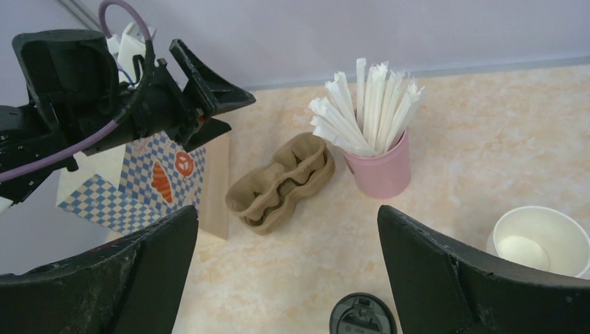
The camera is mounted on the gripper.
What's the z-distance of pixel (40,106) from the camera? 259 mm.
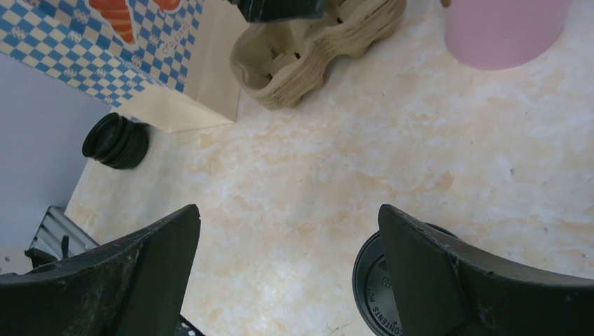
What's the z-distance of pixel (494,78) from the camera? 308 mm.
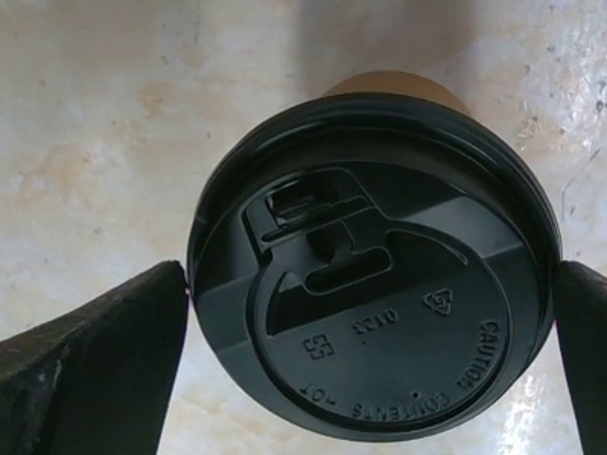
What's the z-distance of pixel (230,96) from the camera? 239 mm.
